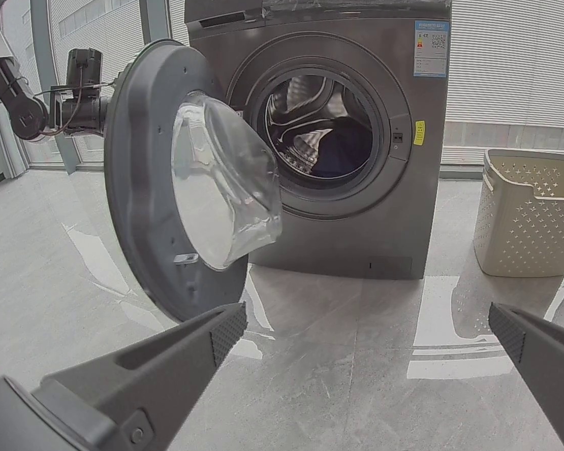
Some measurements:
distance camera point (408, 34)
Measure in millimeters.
Somewhere near 364 millimeters.
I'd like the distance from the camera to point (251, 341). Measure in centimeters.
Approximately 72.6 centimeters.
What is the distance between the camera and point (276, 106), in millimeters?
Maybe 593 millimeters.
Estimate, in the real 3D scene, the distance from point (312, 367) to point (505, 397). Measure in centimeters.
45.7 centimeters
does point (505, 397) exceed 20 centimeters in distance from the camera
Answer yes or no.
yes
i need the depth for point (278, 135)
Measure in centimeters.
Roughly 68.4 centimeters.
